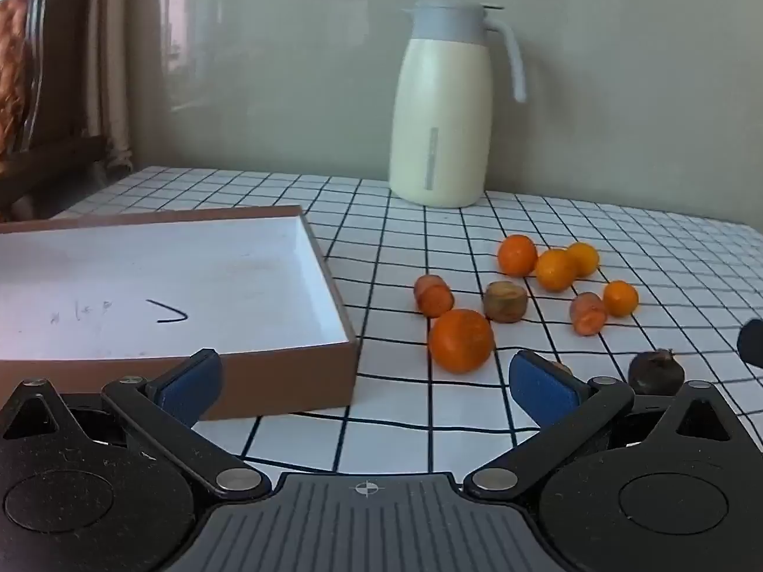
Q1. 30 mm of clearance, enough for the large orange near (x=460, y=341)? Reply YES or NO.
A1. NO.

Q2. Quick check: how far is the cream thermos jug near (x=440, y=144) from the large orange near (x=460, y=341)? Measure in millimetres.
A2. 328 mm.

